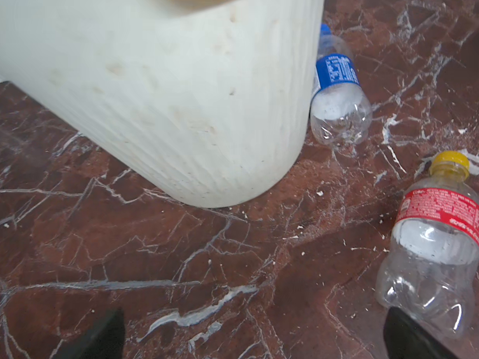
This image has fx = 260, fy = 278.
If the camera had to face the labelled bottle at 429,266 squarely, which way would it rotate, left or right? right
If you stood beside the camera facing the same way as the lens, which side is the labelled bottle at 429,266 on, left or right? right
